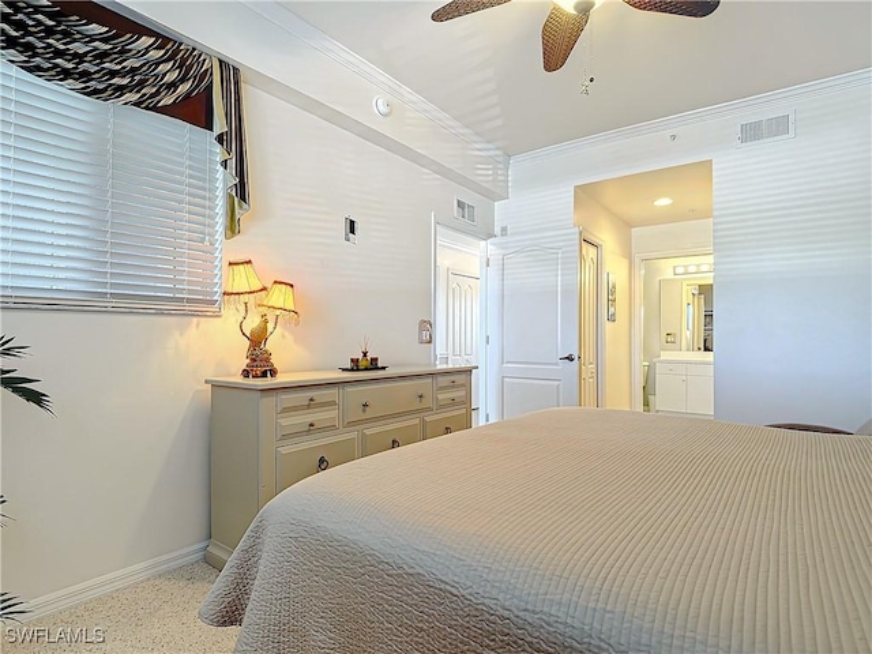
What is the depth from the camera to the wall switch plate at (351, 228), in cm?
333.2
